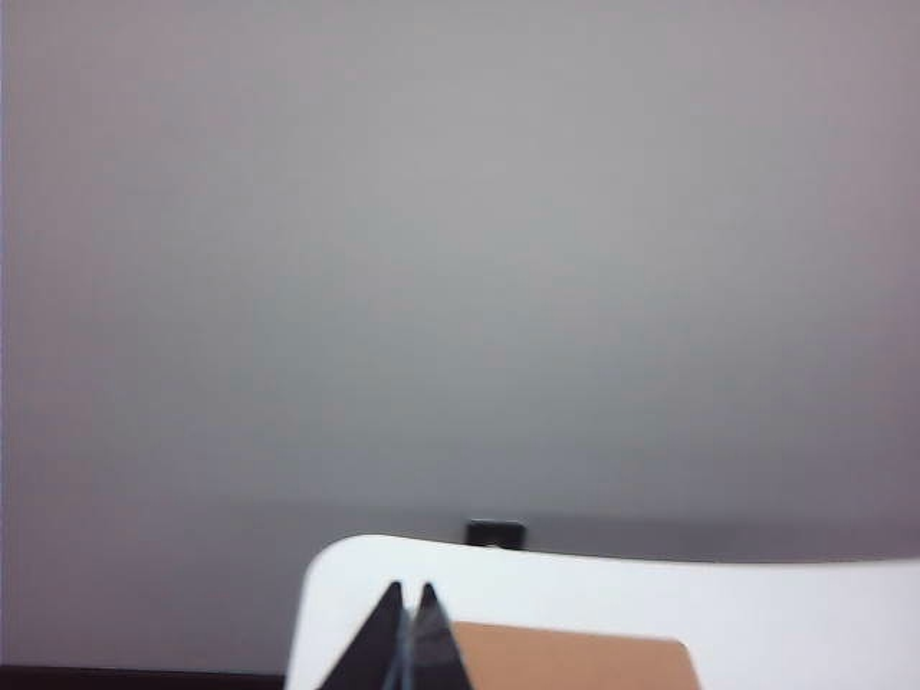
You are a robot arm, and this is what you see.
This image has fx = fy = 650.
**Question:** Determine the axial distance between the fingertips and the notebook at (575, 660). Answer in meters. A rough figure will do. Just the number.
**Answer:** 0.22

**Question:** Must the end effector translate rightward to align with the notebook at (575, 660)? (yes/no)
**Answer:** Yes.

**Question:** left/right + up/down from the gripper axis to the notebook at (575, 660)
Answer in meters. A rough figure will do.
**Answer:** 0.08 right / 0.32 down

